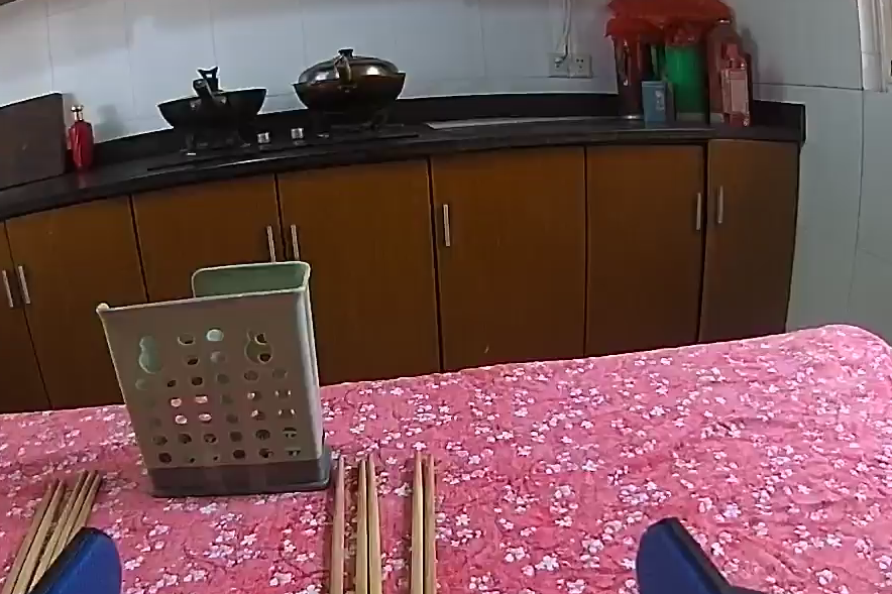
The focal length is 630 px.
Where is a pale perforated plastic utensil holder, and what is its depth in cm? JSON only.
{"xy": [216, 371], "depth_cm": 38.4}
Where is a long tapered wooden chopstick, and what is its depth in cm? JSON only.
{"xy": [361, 507], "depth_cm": 39.0}
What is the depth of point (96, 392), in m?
1.67
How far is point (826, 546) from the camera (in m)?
0.29
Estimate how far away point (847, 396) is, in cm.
45.9
